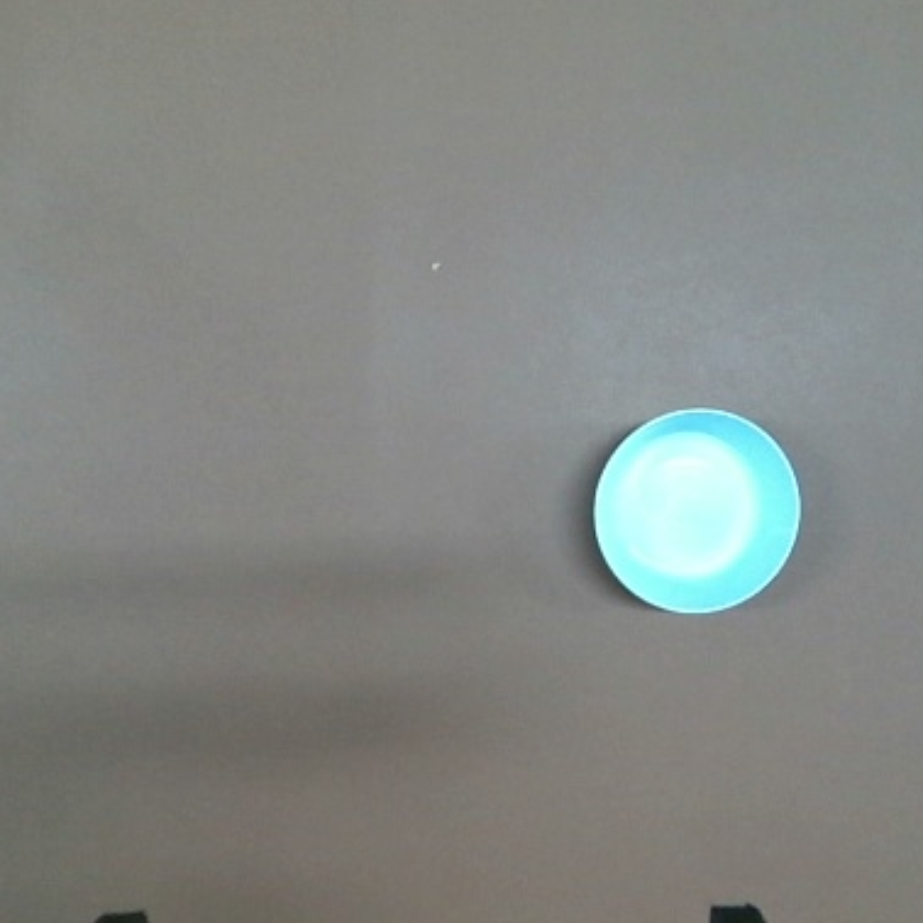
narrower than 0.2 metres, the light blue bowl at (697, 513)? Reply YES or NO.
YES
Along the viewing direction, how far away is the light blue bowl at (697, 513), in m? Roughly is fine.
0.59 metres
